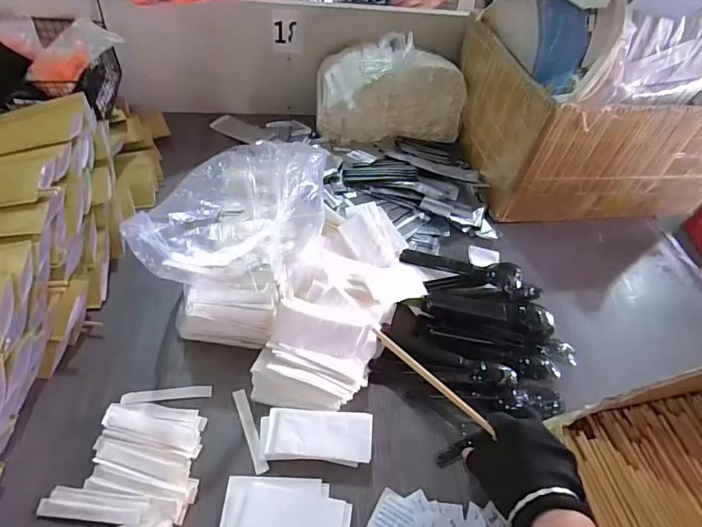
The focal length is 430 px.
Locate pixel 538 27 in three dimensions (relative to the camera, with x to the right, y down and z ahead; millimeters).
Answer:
(272, -341, 622)

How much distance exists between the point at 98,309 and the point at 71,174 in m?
0.168

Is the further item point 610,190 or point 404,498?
point 610,190

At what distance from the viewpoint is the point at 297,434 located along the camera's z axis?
43.8cm

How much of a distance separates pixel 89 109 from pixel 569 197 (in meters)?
0.725

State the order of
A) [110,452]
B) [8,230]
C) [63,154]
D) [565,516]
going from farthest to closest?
1. [63,154]
2. [8,230]
3. [110,452]
4. [565,516]

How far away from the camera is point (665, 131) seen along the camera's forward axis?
23.82 inches

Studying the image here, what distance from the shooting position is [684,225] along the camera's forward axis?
5.999 ft

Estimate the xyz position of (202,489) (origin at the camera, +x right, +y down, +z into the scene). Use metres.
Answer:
(-0.142, 0.216, 0.417)

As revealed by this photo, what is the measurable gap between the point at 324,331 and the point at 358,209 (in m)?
0.180

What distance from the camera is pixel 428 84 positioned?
71.6 centimetres

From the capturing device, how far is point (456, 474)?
1.478 ft

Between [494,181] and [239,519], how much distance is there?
0.575m

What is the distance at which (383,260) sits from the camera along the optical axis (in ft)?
1.854

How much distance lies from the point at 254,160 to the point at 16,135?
29.7 cm

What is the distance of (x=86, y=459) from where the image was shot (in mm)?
420

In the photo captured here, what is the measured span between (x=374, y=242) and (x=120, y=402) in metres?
0.339

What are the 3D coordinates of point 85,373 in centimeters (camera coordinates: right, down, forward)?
(-29.0, 12.0, 47.8)

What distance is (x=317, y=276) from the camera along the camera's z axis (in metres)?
0.497

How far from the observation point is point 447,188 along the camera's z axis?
26.75 inches

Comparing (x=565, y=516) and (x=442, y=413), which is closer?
(x=565, y=516)

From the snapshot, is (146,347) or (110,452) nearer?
(110,452)

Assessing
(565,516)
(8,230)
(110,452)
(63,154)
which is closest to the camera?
(565,516)
